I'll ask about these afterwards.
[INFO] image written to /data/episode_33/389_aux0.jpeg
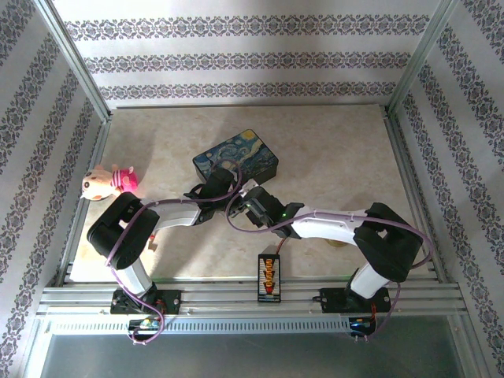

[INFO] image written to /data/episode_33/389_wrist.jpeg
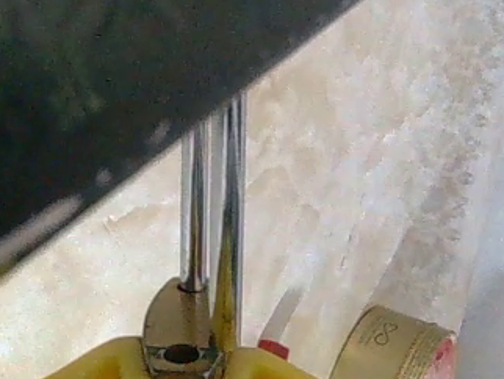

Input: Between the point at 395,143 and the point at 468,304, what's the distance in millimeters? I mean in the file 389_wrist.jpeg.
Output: 389
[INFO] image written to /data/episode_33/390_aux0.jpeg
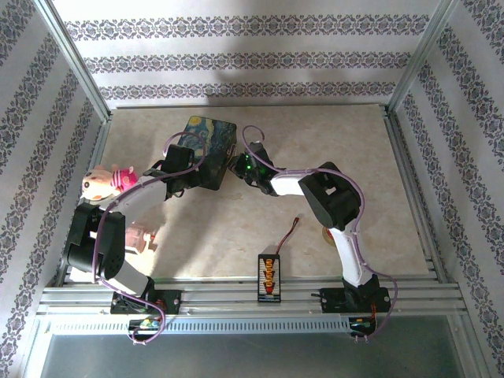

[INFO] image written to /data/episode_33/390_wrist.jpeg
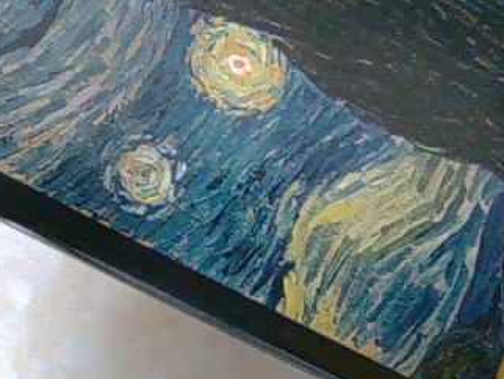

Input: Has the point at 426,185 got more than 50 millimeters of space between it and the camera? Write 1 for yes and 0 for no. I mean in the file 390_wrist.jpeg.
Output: 1
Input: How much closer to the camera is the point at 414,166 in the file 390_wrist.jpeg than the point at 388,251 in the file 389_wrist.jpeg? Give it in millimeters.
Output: 250
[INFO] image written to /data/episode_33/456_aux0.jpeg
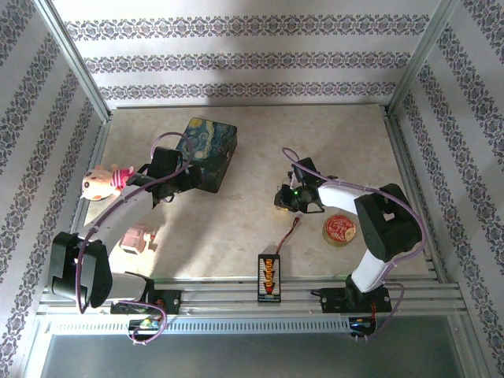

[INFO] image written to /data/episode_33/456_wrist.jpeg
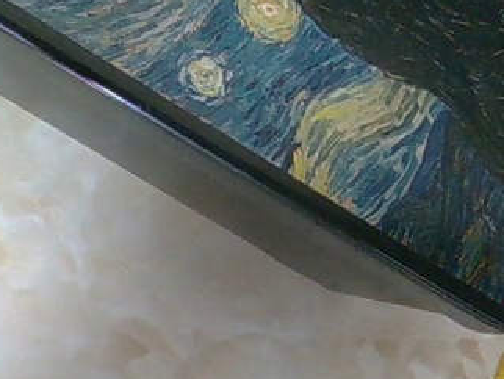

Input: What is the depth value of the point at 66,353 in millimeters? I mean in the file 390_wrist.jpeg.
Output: 158
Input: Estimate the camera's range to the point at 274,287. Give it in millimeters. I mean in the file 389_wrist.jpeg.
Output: 242
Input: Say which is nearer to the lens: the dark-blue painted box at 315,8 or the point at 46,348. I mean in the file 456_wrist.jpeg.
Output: dark-blue painted box at 315,8
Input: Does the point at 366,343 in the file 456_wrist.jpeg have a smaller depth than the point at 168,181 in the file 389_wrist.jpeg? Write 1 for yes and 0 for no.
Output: 0
